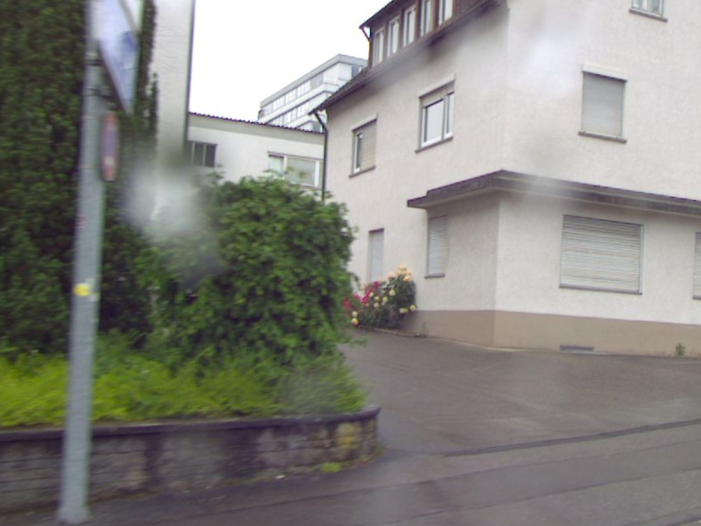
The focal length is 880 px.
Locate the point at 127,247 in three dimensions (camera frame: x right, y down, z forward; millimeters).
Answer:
(-2110, -138, 8503)

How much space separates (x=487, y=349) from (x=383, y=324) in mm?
5250

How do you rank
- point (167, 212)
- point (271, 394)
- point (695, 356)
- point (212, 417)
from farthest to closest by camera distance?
point (695, 356) > point (167, 212) > point (271, 394) > point (212, 417)

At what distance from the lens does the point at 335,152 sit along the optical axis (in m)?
26.8

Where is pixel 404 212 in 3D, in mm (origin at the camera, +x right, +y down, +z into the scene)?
(1382, -1196, 21963)

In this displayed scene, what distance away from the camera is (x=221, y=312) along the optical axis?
7.22 m

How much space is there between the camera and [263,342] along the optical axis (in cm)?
725

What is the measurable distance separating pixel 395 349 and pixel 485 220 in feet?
12.7

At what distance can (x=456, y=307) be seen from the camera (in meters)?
19.2

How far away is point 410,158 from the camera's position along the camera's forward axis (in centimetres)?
2190

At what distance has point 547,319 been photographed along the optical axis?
1808 centimetres

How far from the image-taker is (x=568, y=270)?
18.4 metres

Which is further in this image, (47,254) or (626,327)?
(626,327)

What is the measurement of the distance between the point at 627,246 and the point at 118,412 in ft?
49.2

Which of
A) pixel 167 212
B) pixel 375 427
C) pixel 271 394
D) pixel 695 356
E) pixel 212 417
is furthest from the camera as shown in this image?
pixel 695 356

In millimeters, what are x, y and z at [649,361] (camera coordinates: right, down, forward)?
(5490, 1738, 15815)

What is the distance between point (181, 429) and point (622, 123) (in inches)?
603

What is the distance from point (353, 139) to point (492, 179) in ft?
29.8

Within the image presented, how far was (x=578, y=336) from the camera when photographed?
60.2 feet

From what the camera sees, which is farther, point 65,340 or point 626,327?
point 626,327

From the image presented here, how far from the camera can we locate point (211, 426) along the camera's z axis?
6311 millimetres

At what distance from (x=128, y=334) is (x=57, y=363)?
1214mm

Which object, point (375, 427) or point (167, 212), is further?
point (375, 427)
